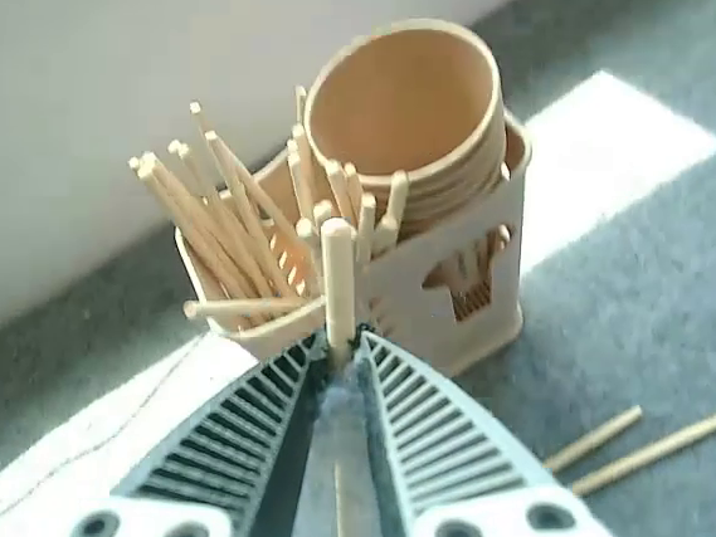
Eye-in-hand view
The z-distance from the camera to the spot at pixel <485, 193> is 9in.
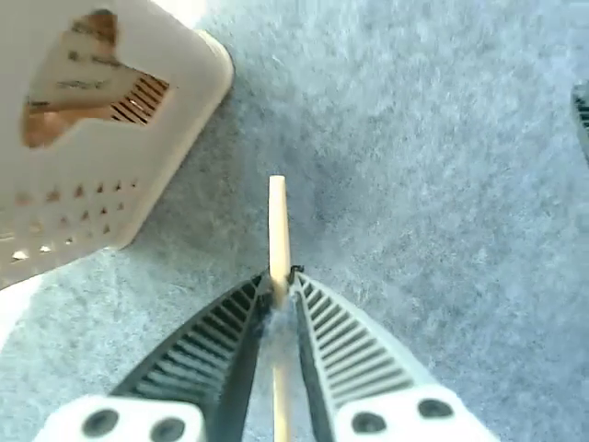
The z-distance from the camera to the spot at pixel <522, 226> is 9in.
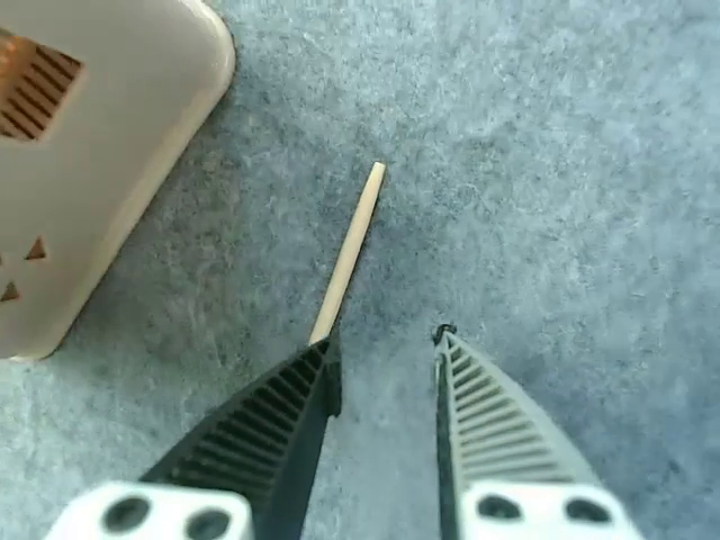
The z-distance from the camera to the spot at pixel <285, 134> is 6in.
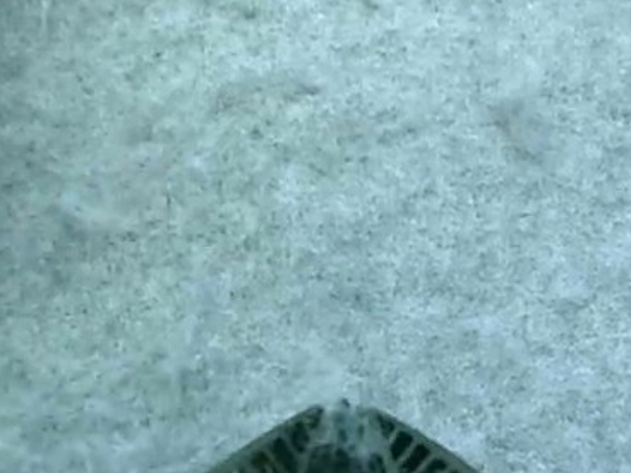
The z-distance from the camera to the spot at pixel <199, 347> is 7in.
